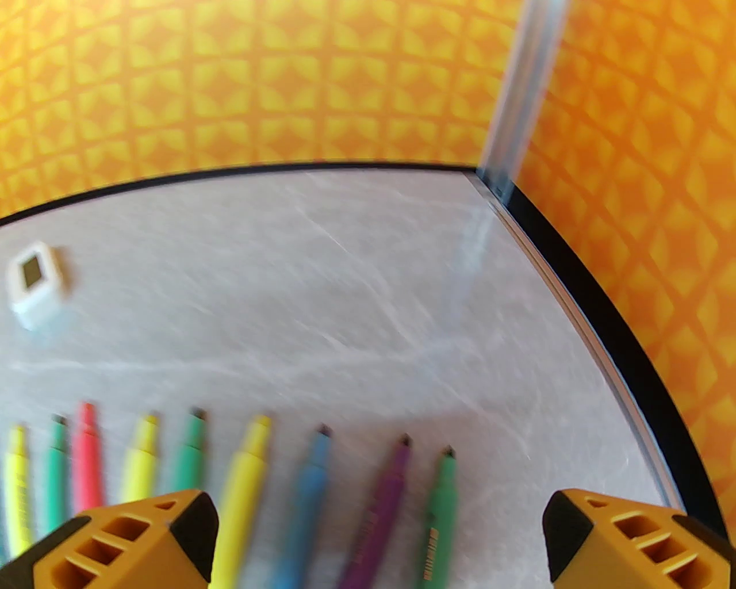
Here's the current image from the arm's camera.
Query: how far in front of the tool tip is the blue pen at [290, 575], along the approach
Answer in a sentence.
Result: Moving straight along its axis, the tool tip reaches the level of the blue pen at [290, 575] after 14 mm.
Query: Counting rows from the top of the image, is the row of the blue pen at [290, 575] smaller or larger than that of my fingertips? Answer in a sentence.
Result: The row number is larger for the blue pen at [290, 575].
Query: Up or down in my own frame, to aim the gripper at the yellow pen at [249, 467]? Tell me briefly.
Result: You'd move down.
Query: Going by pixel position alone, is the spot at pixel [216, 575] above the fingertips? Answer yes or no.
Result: No.
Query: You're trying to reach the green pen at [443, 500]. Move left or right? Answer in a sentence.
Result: Aligning the TCP with the green pen at [443, 500] requires a shift to the right.
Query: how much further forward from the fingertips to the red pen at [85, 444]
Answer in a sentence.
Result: In the gripper's forward direction, the gap from the tips to the red pen at [85, 444] measures 53 mm.
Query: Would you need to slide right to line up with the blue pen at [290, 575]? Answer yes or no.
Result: no
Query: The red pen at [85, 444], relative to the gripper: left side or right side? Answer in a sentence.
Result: Horizontally, the red pen at [85, 444] is offset from the gripper to the left.
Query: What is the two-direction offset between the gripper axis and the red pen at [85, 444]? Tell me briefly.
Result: Move 164 mm left and 54 mm down.
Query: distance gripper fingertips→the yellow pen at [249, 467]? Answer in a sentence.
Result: The yellow pen at [249, 467] is located 107 mm from the end effector's fingertips.
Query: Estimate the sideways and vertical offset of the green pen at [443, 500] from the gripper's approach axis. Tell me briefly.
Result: Shift 34 mm right and 78 mm down.
